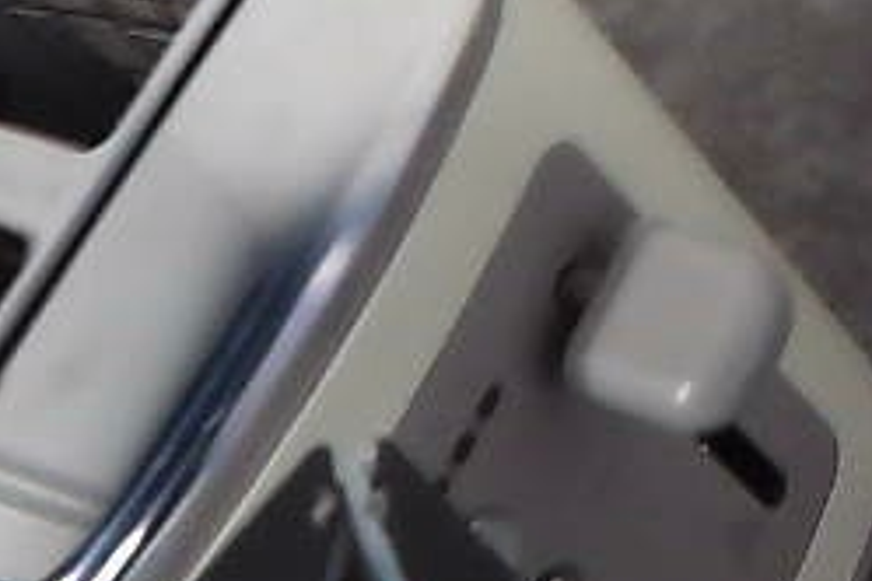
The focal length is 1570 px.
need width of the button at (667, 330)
2.6 cm

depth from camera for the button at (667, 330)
22.0 cm

